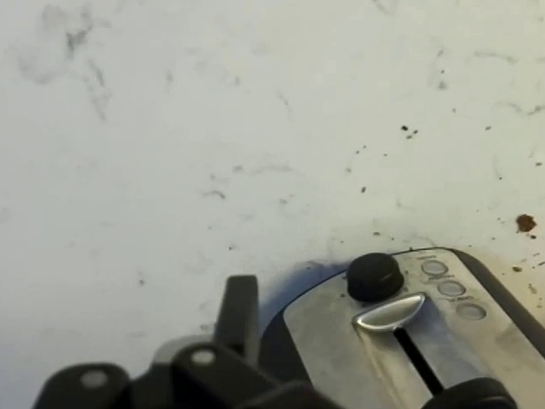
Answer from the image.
Operator: Next: the lever located at (473, 403) or the spot at pixel (233, 111), which is closer to the camera?
[1] the lever located at (473, 403) [2] the spot at pixel (233, 111)
Robot: [1] the lever located at (473, 403)
Operator: Does the gap between the lens and the spot at pixel (278, 174) exceed 20 centimeters?
[1] Yes [2] No
Robot: [1] Yes
Operator: Could you estimate how far the spot at pixel (442, 67) is from the camera?
[1] 52.1 centimeters [2] 19.0 centimeters [3] 11.5 centimeters [4] 31.5 centimeters
Robot: [4] 31.5 centimeters
Operator: Give the depth of the spot at pixel (213, 62) relative to the camera.
[1] 142.6 centimeters [2] 29.3 centimeters [3] 84.1 centimeters [4] 49.6 centimeters
Robot: [2] 29.3 centimeters
